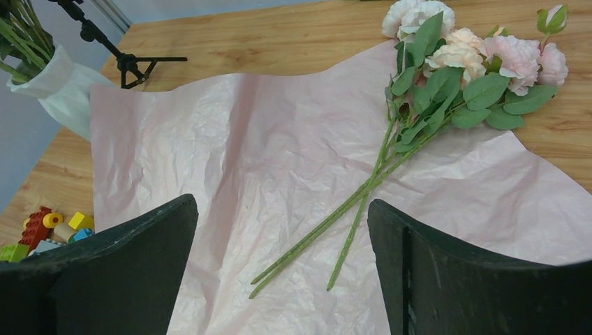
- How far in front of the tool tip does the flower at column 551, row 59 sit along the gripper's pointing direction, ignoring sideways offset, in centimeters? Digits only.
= 22.9
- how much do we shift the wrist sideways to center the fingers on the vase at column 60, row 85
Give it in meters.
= 0.250 to the left
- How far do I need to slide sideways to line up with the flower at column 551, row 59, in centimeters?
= 30.1 to the right
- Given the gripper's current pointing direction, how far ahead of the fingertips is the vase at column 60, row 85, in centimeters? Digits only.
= 19.3
